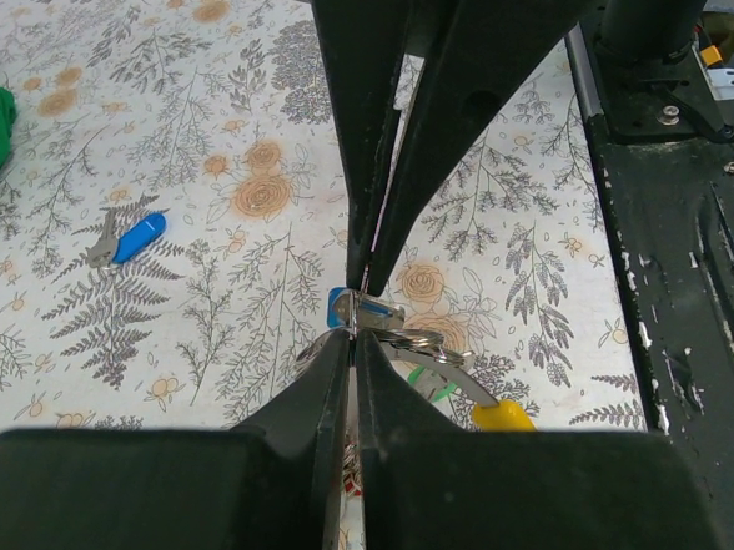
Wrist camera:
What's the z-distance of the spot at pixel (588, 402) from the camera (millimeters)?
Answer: 251 millimeters
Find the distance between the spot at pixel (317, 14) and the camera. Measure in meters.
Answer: 0.090 meters
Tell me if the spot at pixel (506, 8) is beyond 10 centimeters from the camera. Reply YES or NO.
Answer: NO
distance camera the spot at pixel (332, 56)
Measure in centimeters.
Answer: 9.8 centimeters
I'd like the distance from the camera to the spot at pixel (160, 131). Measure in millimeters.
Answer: 417 millimeters
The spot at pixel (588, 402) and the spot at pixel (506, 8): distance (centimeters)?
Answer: 22.2 centimeters
